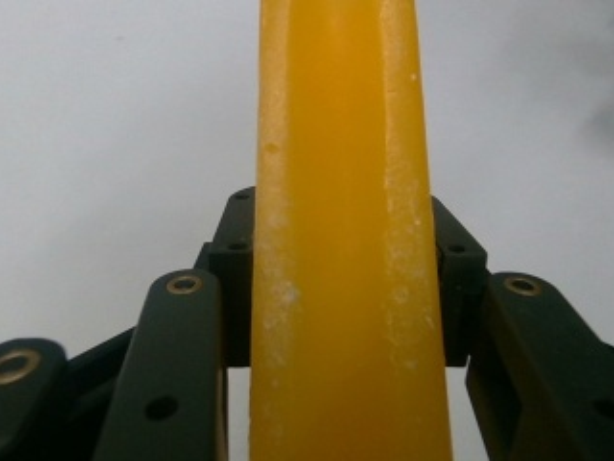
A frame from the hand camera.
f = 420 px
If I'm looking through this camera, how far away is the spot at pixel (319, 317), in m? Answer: About 0.071m
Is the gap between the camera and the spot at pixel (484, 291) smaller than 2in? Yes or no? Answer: No
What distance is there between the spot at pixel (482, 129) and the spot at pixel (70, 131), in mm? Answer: About 231mm
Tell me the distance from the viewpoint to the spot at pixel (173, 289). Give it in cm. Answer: About 7.6cm
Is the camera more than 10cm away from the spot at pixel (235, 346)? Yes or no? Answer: No
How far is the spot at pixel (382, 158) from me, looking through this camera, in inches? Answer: About 3.1in
